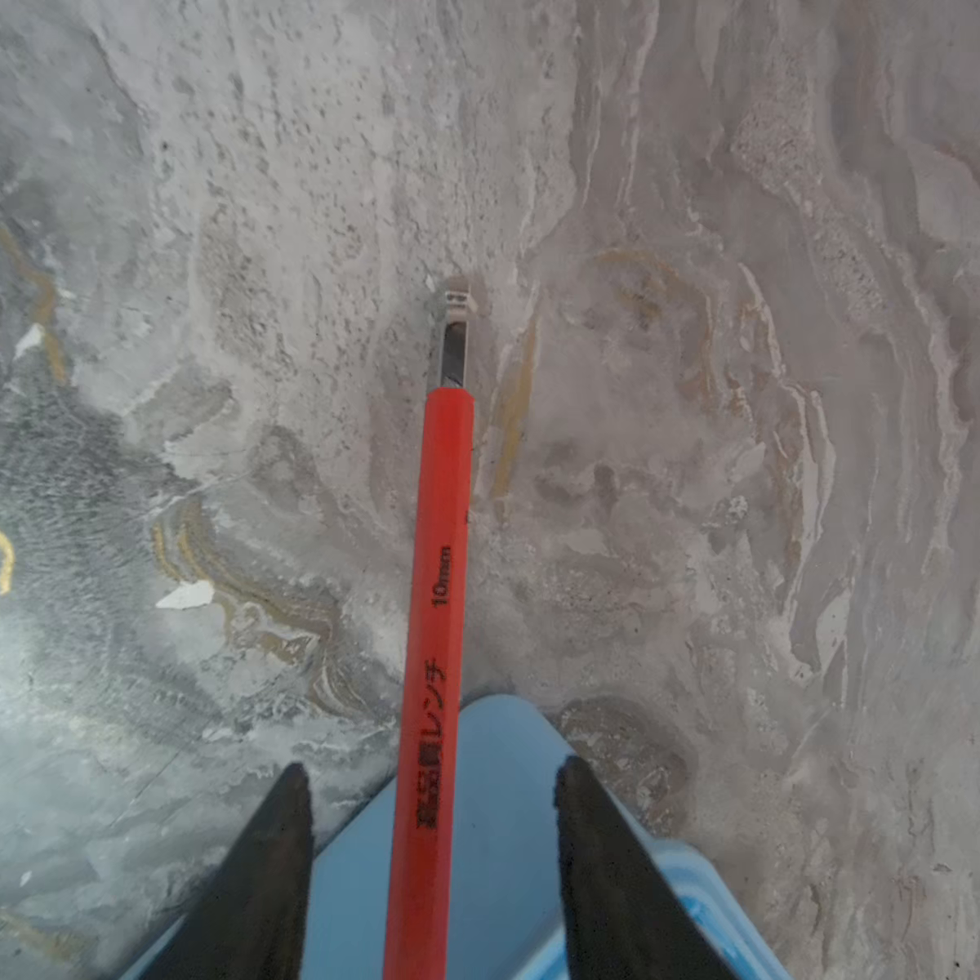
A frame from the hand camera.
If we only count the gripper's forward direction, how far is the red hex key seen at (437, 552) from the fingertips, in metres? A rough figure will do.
0.03 m

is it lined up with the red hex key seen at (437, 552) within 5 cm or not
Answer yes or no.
yes

